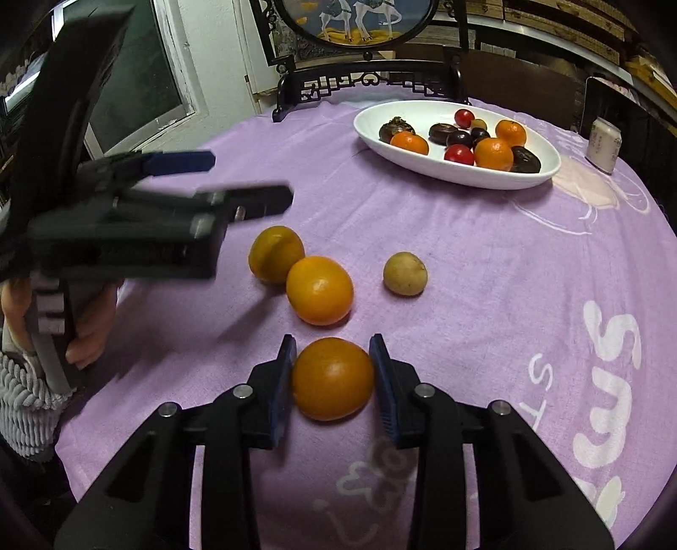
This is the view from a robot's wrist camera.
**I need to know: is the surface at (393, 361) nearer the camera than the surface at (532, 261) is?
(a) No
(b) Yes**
(b)

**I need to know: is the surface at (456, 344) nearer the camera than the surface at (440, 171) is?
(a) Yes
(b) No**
(a)

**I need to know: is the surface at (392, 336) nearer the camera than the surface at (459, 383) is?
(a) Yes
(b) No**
(b)

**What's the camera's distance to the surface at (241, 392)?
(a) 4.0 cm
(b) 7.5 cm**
(b)

